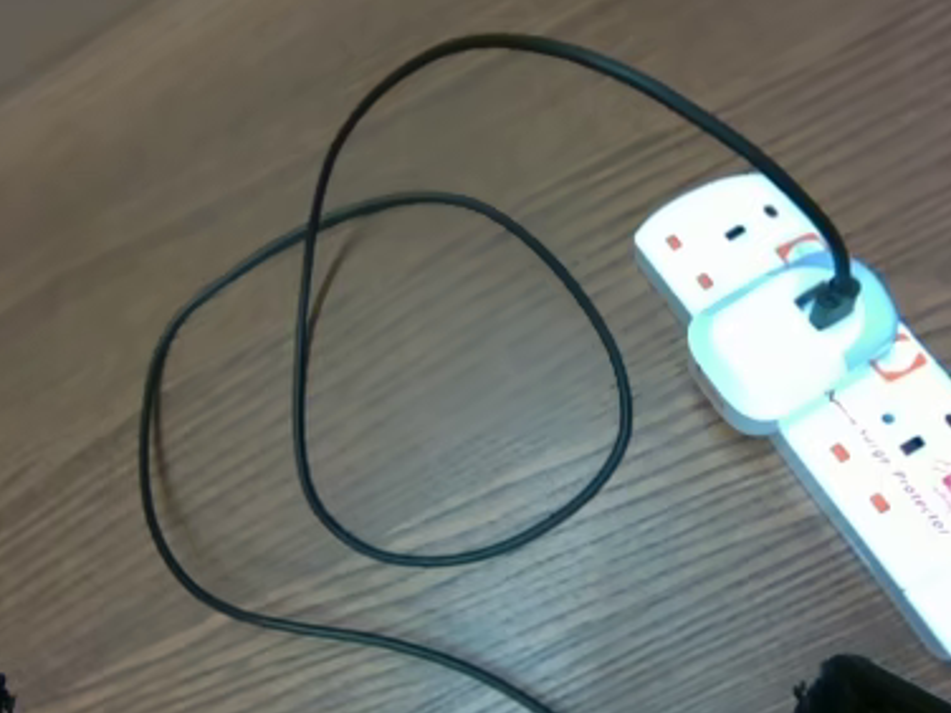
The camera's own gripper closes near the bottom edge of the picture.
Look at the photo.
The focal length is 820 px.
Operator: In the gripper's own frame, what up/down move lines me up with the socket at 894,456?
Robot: 7.2 centimeters down.
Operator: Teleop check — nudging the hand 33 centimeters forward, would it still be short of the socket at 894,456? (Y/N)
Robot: N.
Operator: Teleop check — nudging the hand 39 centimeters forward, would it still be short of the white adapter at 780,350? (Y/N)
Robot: N.
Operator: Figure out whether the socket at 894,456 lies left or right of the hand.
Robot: Right.
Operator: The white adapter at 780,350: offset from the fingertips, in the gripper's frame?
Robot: 12.8 centimeters right, 3.4 centimeters down and 20.2 centimeters forward.
